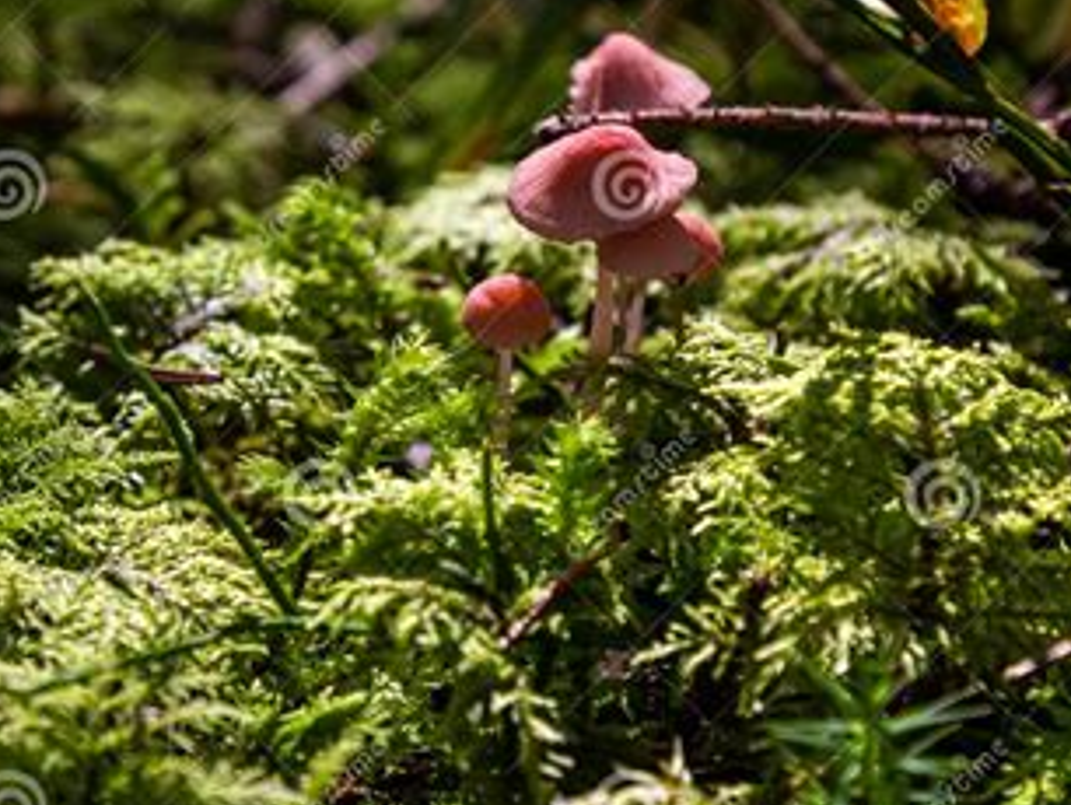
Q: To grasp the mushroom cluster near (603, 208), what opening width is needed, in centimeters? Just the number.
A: 2.3
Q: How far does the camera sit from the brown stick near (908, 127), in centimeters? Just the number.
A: 30.1
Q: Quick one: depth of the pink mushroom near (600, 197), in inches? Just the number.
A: 11.1
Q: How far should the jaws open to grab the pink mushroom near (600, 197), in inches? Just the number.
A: 0.6
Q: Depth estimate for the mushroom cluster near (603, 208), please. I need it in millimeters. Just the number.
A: 281
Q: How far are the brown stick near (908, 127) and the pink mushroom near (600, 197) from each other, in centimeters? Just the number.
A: 4.0
